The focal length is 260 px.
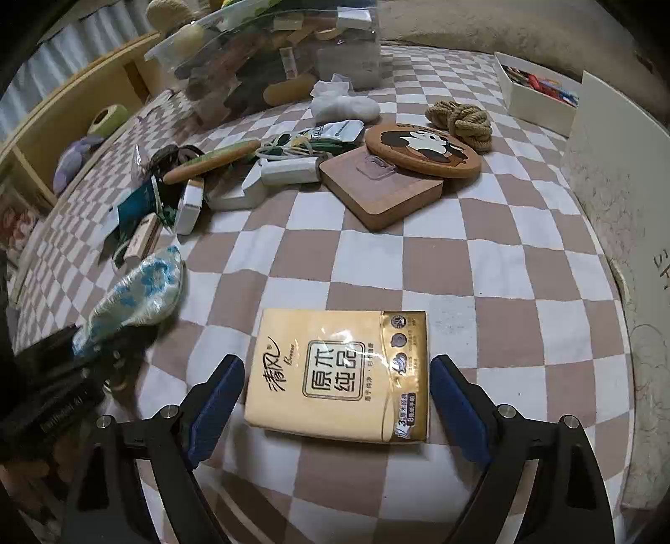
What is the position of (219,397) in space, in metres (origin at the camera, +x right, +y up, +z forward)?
(-0.044, -0.041, 0.084)

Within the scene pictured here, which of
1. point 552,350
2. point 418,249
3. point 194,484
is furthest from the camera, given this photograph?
point 418,249

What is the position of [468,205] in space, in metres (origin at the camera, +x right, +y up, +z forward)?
(0.090, 0.057, 0.155)

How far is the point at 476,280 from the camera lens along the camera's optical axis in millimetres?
127

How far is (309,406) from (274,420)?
16 mm

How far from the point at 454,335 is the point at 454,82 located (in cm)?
41.3

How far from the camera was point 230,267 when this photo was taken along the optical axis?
0.162 meters

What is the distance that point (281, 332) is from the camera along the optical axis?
0.106 m

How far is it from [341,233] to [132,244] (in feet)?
0.621

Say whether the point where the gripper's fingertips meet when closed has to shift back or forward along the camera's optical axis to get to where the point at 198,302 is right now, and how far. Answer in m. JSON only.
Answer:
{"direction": "forward", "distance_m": 0.023}

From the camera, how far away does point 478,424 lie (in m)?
0.065

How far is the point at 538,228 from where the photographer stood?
0.135m

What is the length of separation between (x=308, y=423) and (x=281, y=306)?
70mm

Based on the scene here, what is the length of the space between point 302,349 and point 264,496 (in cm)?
7.8

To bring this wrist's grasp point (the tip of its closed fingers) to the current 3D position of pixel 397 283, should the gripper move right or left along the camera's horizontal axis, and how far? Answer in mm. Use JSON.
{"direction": "right", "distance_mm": 31}

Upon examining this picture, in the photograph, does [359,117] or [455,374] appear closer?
[455,374]

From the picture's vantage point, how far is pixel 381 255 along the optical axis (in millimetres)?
146

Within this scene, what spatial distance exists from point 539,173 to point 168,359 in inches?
12.90

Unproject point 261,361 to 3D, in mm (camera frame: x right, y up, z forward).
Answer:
(-32, -30, 101)

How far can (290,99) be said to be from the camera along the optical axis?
324 millimetres

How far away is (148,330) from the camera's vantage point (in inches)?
5.79

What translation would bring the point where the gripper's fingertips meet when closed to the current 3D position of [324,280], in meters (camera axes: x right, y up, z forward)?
(-0.009, 0.041, 0.015)

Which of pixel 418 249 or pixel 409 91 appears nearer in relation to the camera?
pixel 418 249

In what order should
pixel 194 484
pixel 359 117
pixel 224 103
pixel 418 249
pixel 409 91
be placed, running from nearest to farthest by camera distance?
pixel 194 484 < pixel 418 249 < pixel 359 117 < pixel 409 91 < pixel 224 103

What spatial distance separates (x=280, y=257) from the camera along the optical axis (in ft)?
0.519

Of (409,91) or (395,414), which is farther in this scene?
(409,91)

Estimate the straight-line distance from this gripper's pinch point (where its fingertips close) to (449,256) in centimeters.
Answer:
8.3
